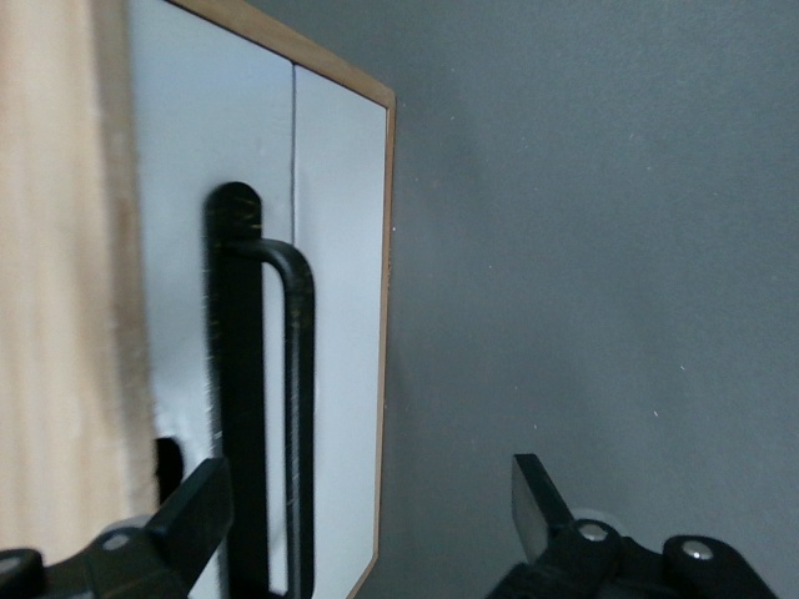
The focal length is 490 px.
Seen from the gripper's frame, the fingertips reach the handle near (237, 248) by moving 51 millimetres to the left, 81 millimetres up and 22 millimetres forward.
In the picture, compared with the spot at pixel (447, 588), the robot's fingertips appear higher.
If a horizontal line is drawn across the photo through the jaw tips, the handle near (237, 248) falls above it.
